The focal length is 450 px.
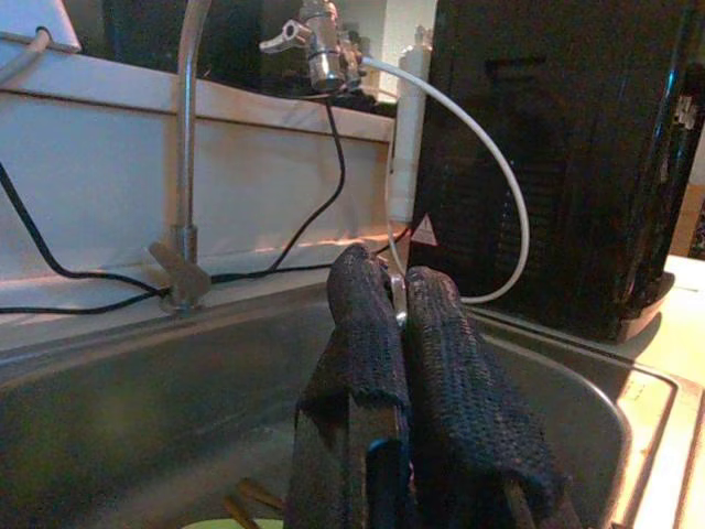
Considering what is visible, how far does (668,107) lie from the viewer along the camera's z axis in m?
0.398

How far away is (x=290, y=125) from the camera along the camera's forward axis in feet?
1.766

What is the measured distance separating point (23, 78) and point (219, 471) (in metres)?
0.399

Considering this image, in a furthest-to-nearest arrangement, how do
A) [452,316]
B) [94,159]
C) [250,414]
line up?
[250,414] → [94,159] → [452,316]

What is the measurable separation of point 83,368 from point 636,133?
1.767 feet

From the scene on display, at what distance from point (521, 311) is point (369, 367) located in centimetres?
51.5

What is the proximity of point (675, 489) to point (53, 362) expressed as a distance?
0.456m

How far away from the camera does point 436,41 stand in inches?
20.64

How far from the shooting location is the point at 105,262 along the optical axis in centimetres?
44.9

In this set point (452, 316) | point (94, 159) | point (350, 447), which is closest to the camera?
point (350, 447)

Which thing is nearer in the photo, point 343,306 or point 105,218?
point 343,306

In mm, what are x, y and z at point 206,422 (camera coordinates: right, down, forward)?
(-160, 163, 475)

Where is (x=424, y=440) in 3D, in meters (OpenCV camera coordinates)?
(0.010, 0.024, 0.061)

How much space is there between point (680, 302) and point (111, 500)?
764 mm

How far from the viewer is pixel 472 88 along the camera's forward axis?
20.01 inches

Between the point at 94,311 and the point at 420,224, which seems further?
the point at 420,224

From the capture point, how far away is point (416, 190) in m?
0.593

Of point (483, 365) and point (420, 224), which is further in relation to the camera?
point (420, 224)

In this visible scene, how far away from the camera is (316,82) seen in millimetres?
330

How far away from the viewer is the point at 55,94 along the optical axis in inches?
14.39

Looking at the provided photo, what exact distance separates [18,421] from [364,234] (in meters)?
0.520

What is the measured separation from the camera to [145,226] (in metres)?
0.467

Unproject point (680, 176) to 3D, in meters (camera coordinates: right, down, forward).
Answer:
(0.376, -0.109, 0.506)
